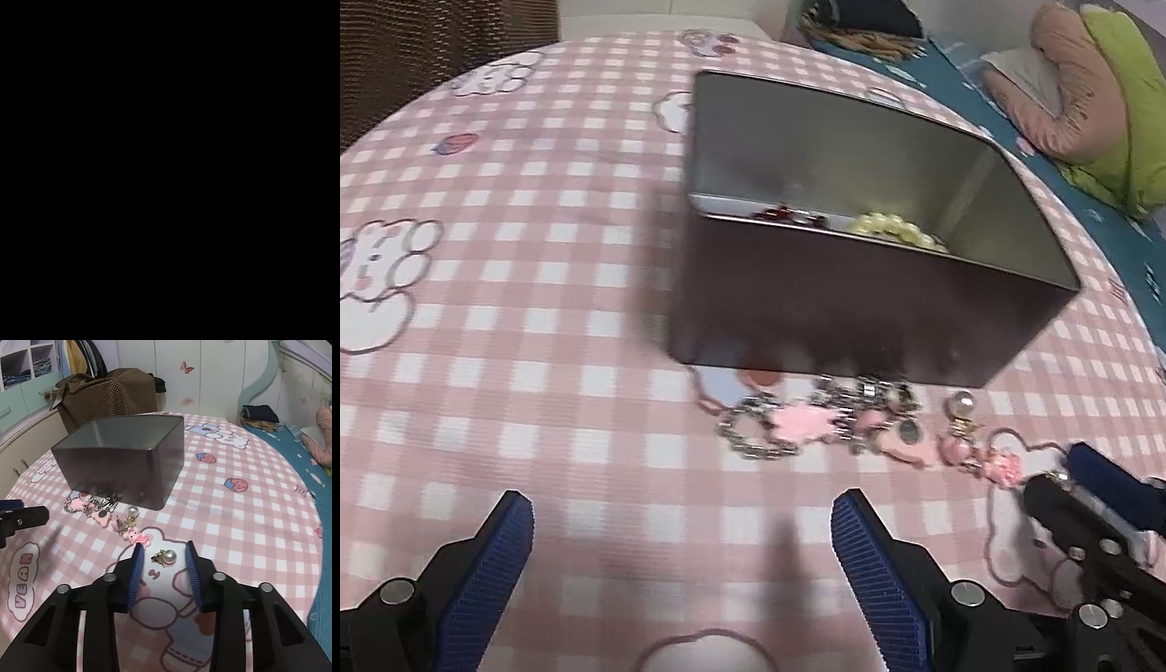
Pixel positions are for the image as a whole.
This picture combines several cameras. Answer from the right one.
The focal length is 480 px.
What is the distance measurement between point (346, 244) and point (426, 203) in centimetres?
4.7

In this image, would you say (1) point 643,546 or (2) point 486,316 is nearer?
(1) point 643,546

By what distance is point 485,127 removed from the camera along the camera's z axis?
0.23 m

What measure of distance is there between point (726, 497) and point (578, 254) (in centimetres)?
11.6

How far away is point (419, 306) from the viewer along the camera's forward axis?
15.7 centimetres

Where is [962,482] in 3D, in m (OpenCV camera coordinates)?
(0.083, 0.054, 0.167)

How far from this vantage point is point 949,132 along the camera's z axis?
0.636ft

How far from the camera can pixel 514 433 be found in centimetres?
14.0

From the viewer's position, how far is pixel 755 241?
124mm

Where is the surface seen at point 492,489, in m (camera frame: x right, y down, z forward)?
(-0.080, 0.047, 0.127)

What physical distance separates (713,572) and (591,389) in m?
0.07

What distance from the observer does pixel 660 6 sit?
1227mm

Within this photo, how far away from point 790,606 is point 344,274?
0.749ft

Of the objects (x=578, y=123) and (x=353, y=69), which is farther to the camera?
(x=353, y=69)

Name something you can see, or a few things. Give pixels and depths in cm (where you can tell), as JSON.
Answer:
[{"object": "pale green bead bracelet", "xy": [895, 229]}, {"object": "brown dotted bag", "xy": [397, 2]}, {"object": "grey metal tin", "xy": [845, 310], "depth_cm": 14.9}]

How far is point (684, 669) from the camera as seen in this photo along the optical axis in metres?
0.11

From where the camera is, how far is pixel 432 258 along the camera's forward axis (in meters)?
0.17

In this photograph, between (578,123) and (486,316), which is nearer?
(486,316)
